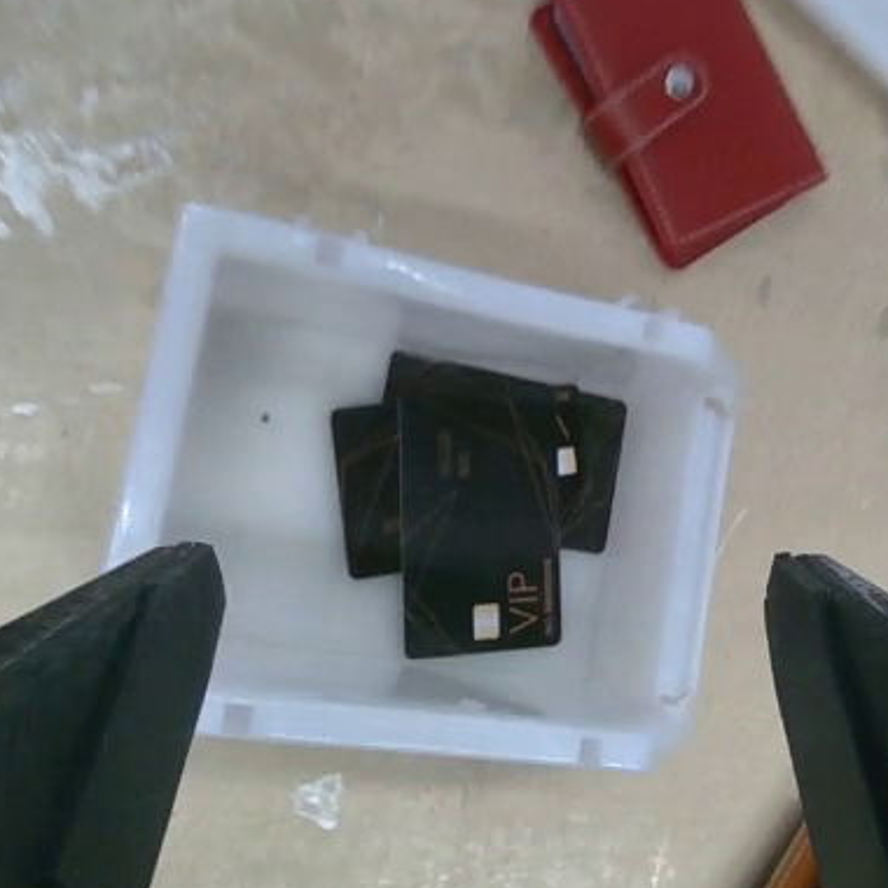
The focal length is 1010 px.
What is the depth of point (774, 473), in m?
0.376
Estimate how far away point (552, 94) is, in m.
0.353
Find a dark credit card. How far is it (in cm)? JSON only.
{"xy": [475, 468], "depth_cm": 32.7}
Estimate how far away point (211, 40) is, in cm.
31.4
